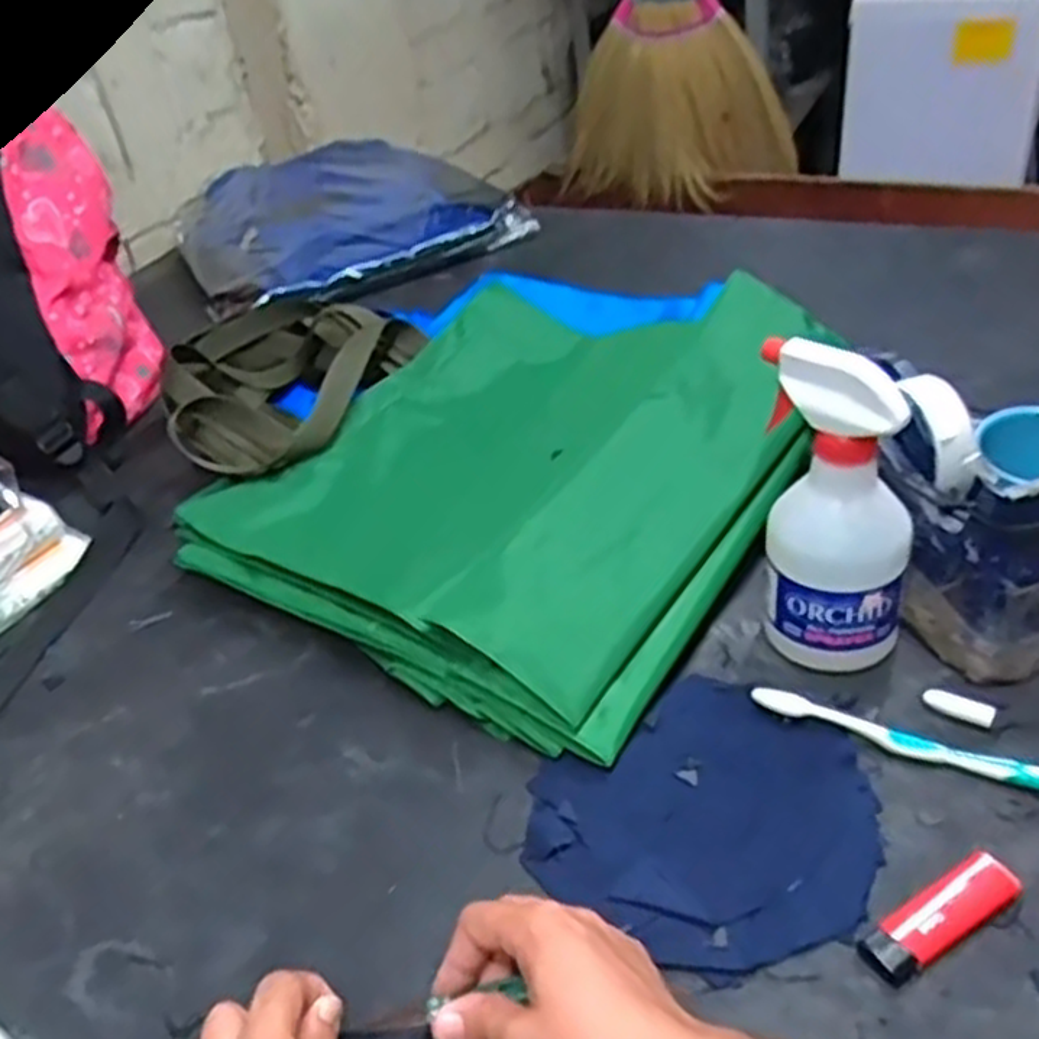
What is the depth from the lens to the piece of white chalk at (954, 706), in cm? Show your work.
Edge pixels: (921, 695), (995, 719)
Actual span parallel to the image plane ~ 4.3 cm
Span in pixels = sqrt((995 - 921)**2 + (719 - 695)**2) = 78 px
Focal length ~ 990 px
Distance = focal length * actual span / span in pixels = 990 * 4.3 / 78 = 54.6 cm
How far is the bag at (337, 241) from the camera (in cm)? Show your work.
Edge pixels: (192, 276), (509, 194)
Actual span parallel to the image plane ~ 40.8 cm
Span in pixels = sqrt((509 - 192)**2 + (276 - 194)**2) = 327 px
Distance = focal length * actual span / span in pixels = 990 * 40.8 / 327 = 123.5 cm
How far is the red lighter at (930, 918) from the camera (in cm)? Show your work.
Edge pixels: (871, 966), (1006, 867)
Actual span parallel to the image plane ~ 7.6 cm
Span in pixels = sqrt((1006 - 871)**2 + (966 - 867)**2) = 167 px
Distance = focal length * actual span / span in pixels = 990 * 7.6 / 167 = 45.1 cm
